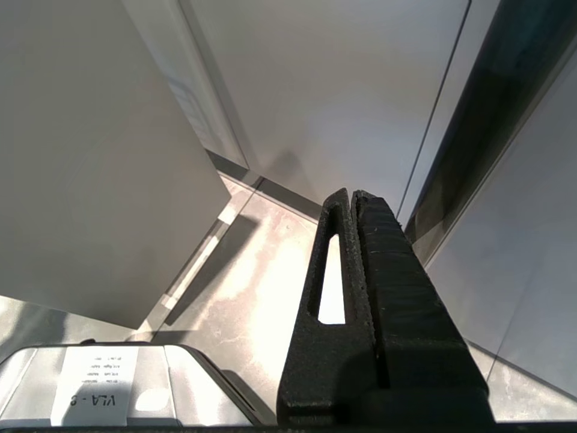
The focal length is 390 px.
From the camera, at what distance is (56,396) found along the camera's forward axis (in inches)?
20.96

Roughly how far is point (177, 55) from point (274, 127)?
0.561 feet

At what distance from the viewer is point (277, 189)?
919mm

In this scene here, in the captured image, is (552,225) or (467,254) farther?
(467,254)

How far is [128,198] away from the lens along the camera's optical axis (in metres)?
0.543

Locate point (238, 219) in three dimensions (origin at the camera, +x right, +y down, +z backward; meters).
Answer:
(-0.115, 0.008, -0.905)

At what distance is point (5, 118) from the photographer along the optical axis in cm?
35.6

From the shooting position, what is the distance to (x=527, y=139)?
0.240 metres

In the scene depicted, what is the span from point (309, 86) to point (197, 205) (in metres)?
0.360

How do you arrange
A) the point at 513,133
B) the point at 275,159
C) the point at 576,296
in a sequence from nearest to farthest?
the point at 513,133, the point at 576,296, the point at 275,159

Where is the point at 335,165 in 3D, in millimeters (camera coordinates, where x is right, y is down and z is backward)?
(72, -77, -587)

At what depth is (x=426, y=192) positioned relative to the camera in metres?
0.526

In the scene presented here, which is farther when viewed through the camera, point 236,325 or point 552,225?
point 236,325

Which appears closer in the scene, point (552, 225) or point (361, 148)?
point (552, 225)

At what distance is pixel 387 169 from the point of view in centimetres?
51.7

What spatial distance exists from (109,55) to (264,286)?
21.38 inches

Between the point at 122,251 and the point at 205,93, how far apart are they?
274 mm

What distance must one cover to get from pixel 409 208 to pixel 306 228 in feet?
1.101

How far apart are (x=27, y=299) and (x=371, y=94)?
1.504ft

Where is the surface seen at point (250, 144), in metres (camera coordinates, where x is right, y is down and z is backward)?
(-0.066, -0.128, -0.693)

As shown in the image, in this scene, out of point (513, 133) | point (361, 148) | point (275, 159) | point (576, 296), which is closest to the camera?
point (513, 133)

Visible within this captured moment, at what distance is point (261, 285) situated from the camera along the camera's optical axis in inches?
32.87

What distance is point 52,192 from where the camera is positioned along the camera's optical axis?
1.421 ft
